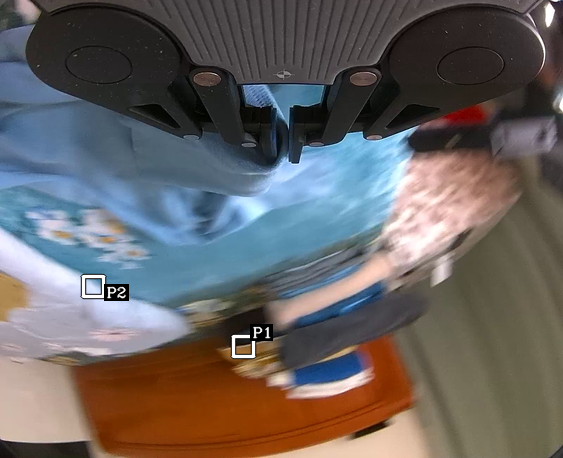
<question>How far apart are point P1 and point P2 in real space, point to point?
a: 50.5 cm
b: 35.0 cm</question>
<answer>a</answer>
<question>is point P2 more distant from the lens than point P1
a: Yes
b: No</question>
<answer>b</answer>
